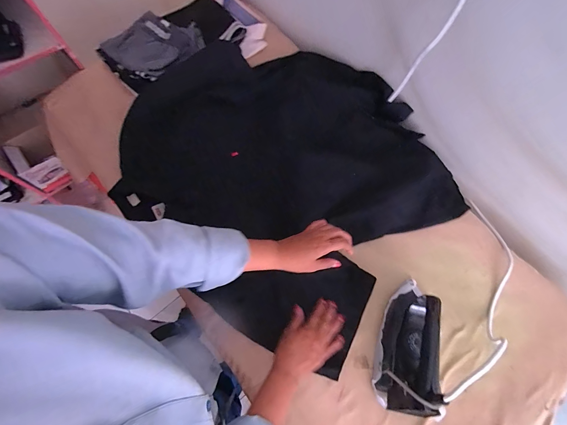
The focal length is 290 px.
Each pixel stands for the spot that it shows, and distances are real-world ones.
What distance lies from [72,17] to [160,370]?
1.351 m

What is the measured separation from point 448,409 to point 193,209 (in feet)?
2.077

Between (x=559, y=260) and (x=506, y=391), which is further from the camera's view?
(x=559, y=260)

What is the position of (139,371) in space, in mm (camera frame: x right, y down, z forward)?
(-143, 159, 286)

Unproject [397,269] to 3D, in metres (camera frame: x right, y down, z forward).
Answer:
(0.237, 0.118, 0.582)

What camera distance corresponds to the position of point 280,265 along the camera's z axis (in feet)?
1.593

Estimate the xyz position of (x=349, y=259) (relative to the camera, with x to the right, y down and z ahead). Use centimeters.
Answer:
(13.6, 9.9, 58.5)

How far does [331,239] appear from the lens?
49.4cm

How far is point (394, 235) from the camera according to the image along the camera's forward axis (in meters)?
0.600

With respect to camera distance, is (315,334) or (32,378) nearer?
(32,378)

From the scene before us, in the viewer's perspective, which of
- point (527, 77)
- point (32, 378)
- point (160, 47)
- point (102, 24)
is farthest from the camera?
point (102, 24)

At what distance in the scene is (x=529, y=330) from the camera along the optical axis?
538 millimetres

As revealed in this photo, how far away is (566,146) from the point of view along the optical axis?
55.7cm

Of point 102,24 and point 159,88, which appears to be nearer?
point 159,88

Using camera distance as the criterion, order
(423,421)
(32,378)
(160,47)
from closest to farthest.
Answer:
(32,378), (423,421), (160,47)

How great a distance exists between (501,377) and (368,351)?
0.815 feet

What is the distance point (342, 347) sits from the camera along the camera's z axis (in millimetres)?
526

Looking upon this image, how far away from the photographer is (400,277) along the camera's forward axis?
0.577m

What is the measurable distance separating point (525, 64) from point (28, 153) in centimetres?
137.5

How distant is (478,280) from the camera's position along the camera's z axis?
57.2 cm

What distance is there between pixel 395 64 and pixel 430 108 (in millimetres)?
128

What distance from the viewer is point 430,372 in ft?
1.417

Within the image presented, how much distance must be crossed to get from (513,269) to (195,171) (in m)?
0.718
